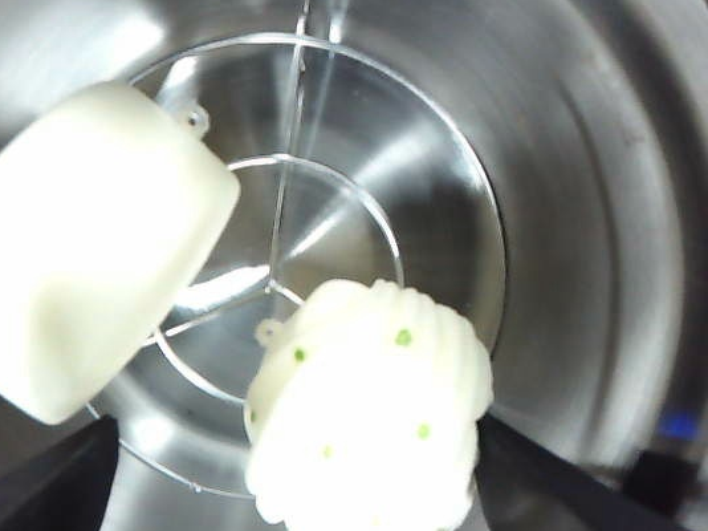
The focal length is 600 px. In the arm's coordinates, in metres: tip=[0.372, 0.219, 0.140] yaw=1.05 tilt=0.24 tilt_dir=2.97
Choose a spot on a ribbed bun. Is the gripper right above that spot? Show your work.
Ribbed bun: at (371, 418)
Going straight down, the gripper lands at: (299, 433)
Gap right in the picture ≈ 0.014 m
Gap up in the picture ≈ 0.008 m
Picture right, in the arm's axes = (cos(yaw), sin(yaw)) = (cos(1.05), sin(1.05)) = (0.498, 0.867)
Picture up, in the arm's axes = (-sin(yaw), cos(yaw)) = (-0.867, 0.498)
Move = gap right × picture right + gap up × picture up = 0.014 × (0.498, 0.867) + 0.008 × (-0.867, 0.498) = (0.000, 0.016) m
Target = tip + move = (0.372, 0.219) + (0.000, 0.016) = (0.372, 0.235) m
Length of the move = √(0.000² + 0.016²) = 0.016 m
Lined up (within 0.02 m)? 0.016 < 0.02, so yes
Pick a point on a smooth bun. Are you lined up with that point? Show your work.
Smooth bun: at (70, 264)
Going straight down, the gripper lands at: (299, 433)
Gap right in the picture ≈ -0.036 m
Gap up in the picture ≈ 0.037 m
Picture right, in the arm's axes = (cos(yaw), sin(yaw)) = (cos(1.05), sin(1.05)) = (0.498, 0.867)
Picture up, in the arm's axes = (-sin(yaw), cos(yaw)) = (-0.867, 0.498)
Move = gap right × picture right + gap up × picture up = -0.036 × (0.498, 0.867) + 0.037 × (-0.867, 0.498) = (-0.050, -0.013) m
Target = tip + move = (0.372, 0.219) + (-0.050, -0.013) = (0.322, 0.206) m
Length of the move = √((-0.050)² + (-0.013)²) = 0.052 m
Lined up (within 0.02 m)? 0.052 ≥ 0.02, so no
